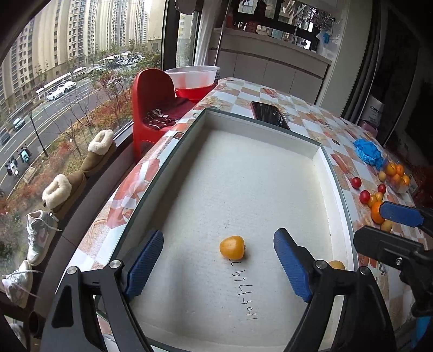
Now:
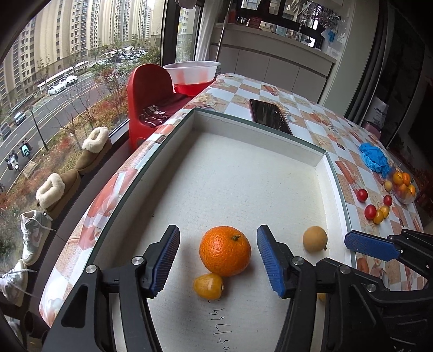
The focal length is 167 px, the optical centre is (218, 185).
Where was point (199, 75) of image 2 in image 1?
[200, 80]
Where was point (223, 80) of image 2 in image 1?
[225, 84]
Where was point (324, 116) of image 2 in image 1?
[320, 116]
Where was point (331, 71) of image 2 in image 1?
[327, 73]
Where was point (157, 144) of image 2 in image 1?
[175, 139]
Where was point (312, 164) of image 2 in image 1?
[309, 156]
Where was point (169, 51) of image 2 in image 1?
[169, 56]
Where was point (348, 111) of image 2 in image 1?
[344, 111]
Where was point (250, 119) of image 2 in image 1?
[254, 118]
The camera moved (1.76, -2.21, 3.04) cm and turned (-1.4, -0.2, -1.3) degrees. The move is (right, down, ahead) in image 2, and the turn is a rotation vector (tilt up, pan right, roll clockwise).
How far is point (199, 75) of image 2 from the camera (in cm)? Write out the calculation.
Match in image 1: (200, 80)
Lens distortion: too large to triangulate
Estimated depth ≈ 87.2 cm
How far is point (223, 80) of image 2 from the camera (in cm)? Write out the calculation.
Match in image 1: (225, 84)
Lens distortion: too large to triangulate
Estimated depth ≈ 44.8 cm
